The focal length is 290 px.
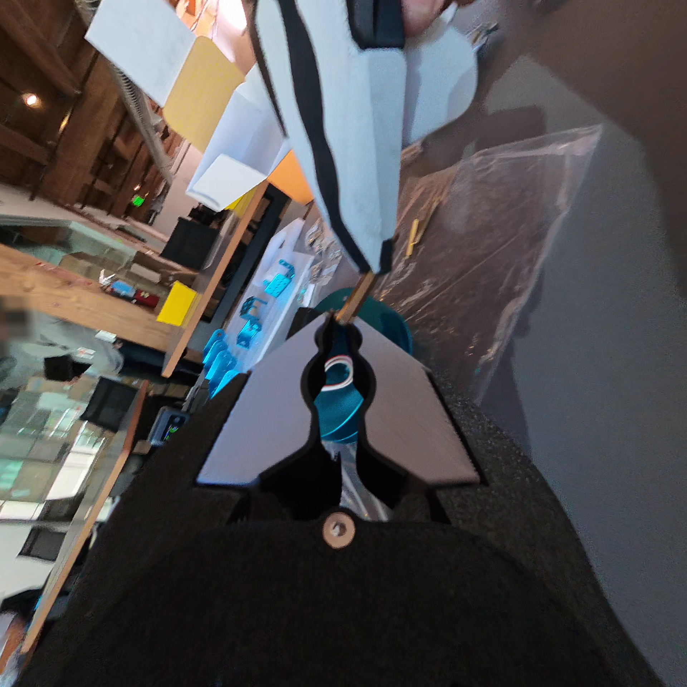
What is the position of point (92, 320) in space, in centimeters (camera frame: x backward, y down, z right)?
(-216.2, -17.6, -188.6)

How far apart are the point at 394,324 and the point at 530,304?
7.9cm

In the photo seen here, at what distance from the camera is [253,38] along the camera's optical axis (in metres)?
0.12

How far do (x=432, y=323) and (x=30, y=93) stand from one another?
276.45 inches

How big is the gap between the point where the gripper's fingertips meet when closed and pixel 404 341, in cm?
6.2

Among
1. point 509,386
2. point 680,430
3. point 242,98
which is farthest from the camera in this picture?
point 242,98

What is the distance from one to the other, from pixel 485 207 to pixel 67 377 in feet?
9.94

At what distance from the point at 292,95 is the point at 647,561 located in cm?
20.7

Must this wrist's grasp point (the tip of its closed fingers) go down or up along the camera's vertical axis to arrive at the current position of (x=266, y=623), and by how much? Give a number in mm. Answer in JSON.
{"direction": "down", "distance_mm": 54}

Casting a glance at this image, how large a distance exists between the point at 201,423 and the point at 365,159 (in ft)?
0.29

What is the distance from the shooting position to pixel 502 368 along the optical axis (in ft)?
0.53

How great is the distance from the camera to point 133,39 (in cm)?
89.8

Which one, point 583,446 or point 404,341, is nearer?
point 583,446

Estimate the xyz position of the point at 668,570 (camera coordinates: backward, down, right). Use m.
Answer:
(-0.096, 0.075, 0.108)

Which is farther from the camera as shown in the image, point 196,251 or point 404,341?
point 196,251

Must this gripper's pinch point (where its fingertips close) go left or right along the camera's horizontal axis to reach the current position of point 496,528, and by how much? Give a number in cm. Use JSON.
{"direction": "right", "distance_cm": 2.9}

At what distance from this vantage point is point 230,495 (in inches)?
2.39

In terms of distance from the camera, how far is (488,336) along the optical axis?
0.17 meters

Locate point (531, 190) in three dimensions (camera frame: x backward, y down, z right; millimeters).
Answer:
(-191, -102, 125)

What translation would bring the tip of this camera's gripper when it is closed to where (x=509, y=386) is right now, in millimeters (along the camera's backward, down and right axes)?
(-2, 38, 89)

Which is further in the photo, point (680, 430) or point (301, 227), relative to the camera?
point (301, 227)

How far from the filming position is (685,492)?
0.10m

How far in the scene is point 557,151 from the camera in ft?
0.62

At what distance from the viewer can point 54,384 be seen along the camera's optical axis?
11.689 ft

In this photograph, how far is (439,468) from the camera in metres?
0.07

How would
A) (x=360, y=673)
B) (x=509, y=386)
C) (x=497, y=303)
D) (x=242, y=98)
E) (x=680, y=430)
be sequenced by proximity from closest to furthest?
(x=360, y=673) → (x=680, y=430) → (x=509, y=386) → (x=497, y=303) → (x=242, y=98)

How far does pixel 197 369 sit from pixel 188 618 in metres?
3.12
